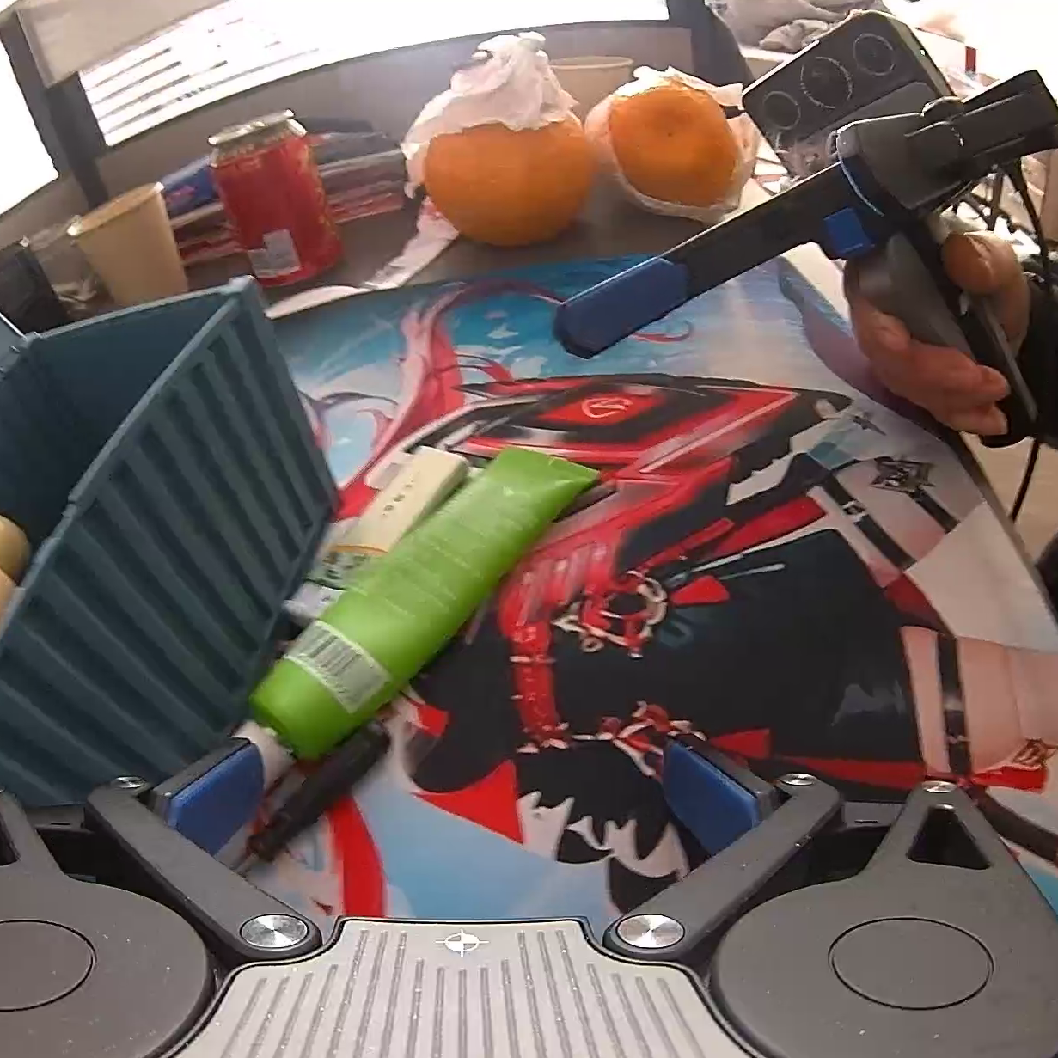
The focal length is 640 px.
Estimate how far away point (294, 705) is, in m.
0.162
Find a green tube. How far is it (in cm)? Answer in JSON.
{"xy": [403, 605], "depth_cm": 18.5}
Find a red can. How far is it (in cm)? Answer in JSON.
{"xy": [265, 171], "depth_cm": 31.9}
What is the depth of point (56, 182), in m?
0.485
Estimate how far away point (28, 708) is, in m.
0.104
